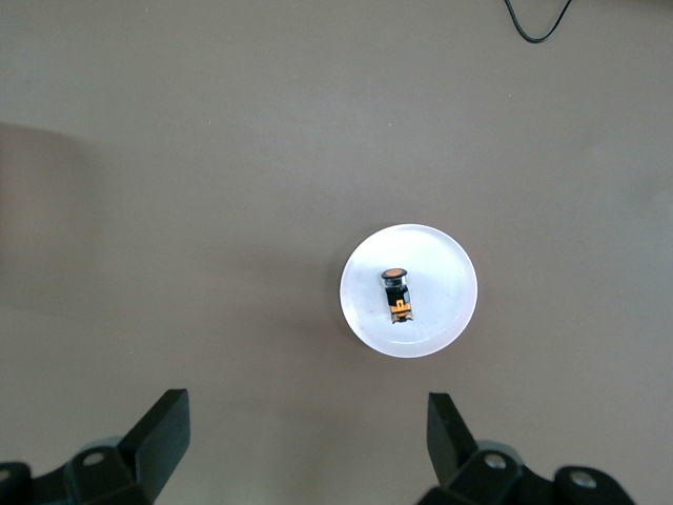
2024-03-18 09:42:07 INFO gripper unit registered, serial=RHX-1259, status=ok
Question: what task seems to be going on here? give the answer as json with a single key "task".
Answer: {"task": "picking up the small item from the plate or having just placed it there"}

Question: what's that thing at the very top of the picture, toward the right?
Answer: it's a thin dark cable or cord hanging in a loop.

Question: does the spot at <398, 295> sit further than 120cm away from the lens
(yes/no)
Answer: No.

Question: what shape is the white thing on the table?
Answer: it's round.

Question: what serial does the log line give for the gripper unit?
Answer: the serial is RHX-1259.

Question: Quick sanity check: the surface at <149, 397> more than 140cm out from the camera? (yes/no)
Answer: No.

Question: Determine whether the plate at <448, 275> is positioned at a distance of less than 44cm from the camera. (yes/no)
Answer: No.

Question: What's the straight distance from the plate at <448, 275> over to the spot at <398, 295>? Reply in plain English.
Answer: Around 8.2cm.

